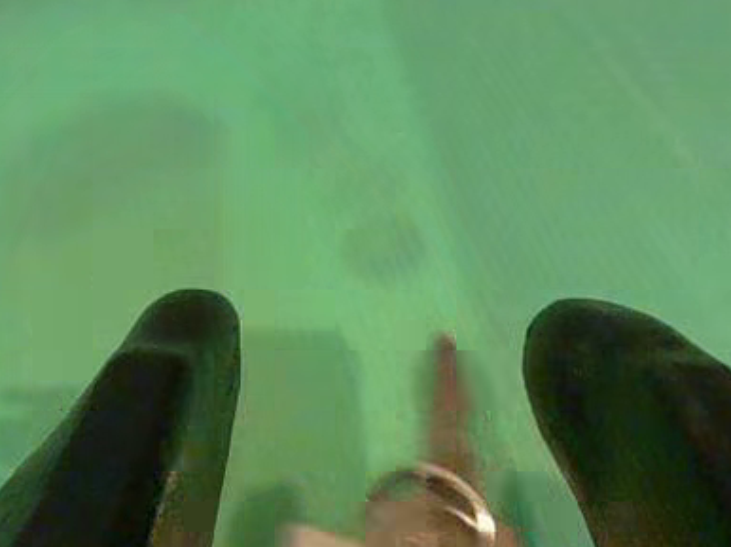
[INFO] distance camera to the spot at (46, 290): 18 cm
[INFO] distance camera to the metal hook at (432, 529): 14 cm
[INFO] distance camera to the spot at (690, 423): 7 cm
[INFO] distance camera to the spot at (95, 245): 18 cm
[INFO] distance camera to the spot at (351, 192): 19 cm
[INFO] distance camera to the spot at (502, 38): 21 cm
